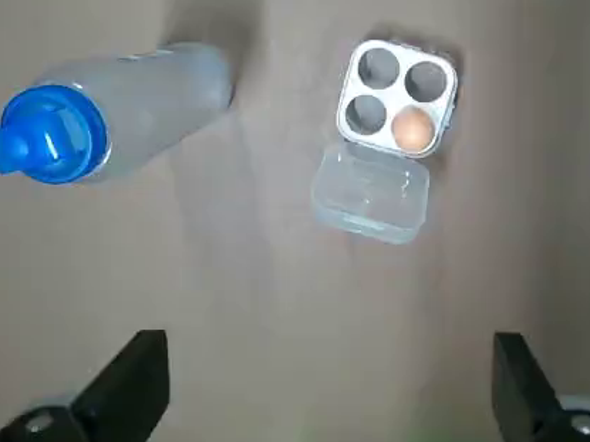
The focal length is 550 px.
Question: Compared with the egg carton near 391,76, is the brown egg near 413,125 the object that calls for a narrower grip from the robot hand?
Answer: yes

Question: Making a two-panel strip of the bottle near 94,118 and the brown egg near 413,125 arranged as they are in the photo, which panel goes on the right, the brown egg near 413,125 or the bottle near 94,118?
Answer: the brown egg

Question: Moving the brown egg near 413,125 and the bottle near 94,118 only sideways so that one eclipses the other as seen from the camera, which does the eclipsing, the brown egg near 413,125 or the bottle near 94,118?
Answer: the bottle

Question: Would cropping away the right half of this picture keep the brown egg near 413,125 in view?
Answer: no

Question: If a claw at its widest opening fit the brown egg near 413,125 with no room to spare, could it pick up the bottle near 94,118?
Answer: no

